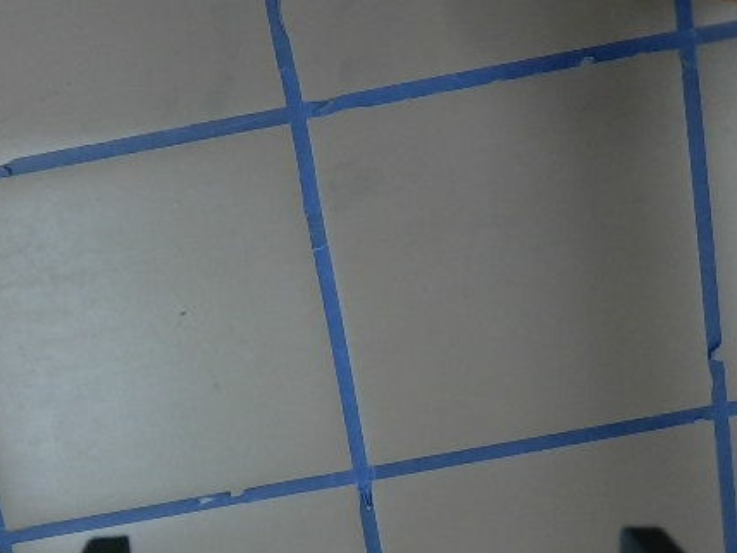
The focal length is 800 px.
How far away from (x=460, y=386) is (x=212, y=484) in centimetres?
17.5

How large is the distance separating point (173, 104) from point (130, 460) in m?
0.23

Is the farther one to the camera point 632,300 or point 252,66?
point 632,300

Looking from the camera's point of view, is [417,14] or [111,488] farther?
[111,488]

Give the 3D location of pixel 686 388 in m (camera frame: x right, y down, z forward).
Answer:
(0.204, 0.072, 0.534)

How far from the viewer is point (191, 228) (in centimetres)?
48.7

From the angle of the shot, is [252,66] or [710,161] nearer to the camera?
[252,66]

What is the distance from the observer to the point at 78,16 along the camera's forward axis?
17.96 inches

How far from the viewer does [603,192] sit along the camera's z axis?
0.50 m

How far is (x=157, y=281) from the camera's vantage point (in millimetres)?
493

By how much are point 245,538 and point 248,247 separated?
19.8cm

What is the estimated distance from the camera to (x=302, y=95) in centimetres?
47.6

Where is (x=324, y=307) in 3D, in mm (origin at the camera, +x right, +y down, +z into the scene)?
(-28, 20, 504)

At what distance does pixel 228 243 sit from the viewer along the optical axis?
1.611ft

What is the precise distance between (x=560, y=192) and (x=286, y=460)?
9.61 inches

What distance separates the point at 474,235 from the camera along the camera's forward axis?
50.2 centimetres

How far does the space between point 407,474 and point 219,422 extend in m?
0.13

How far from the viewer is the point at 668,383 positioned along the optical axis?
20.96 inches

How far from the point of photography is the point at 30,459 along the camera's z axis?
511 mm

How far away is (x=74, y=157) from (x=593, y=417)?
1.203ft

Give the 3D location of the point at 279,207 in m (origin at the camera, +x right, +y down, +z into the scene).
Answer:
(-0.054, -0.042, 0.489)
